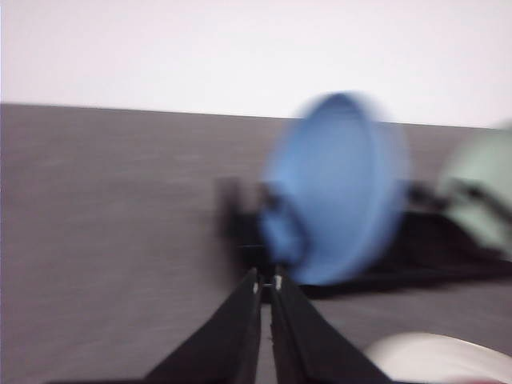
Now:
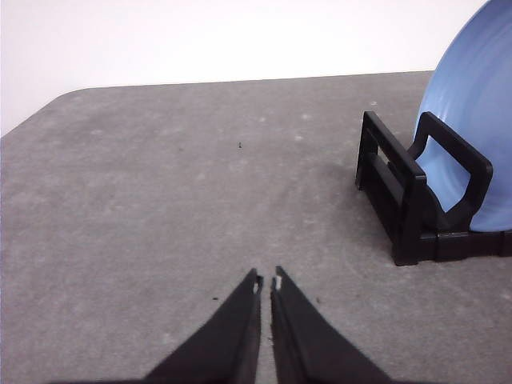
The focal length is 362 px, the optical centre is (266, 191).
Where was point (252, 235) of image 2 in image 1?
[120, 281]
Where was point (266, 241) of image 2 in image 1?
[132, 287]
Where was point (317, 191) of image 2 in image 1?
[185, 236]
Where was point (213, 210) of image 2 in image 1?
[84, 256]
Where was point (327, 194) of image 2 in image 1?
[194, 239]
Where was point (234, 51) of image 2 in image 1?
[121, 80]
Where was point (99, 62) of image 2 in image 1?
out of view
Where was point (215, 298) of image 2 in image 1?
[79, 346]
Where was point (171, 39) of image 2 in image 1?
[53, 62]
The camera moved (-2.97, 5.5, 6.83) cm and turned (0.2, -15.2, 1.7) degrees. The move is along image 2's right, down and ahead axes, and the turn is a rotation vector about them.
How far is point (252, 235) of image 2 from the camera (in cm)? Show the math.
In image 1: (120, 281)
Lens distortion: small
Corrected for the turn = (120, 281) rotated by (-0.2, 15.2, -1.7) degrees = (225, 279)
Shift in y = 279 - 235 = 44 px
Pixels from centre = 279 - 191 = 88 px
Depth = (focal length × move down - pixels from centre × move ahead) / shift = (362 × 5.5 - 88 × 6.83) / 44 = (1991 - 601.04) / 44 = 1389.96 / 44 = 31.6 cm
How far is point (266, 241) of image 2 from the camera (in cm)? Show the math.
In image 1: (132, 287)
Lens distortion: small
Corrected for the turn = (132, 287) rotated by (-0.2, 15.2, -1.7) degrees = (236, 285)
Shift in y = 285 - 241 = 44 px
Pixels from centre = 285 - 191 = 94 px
Depth = (focal length × move down - pixels from centre × move ahead) / shift = (362 × 5.5 - 94 × 6.83) / 44 = (1991 - 642.02) / 44 = 1348.98 / 44 = 30.7 cm
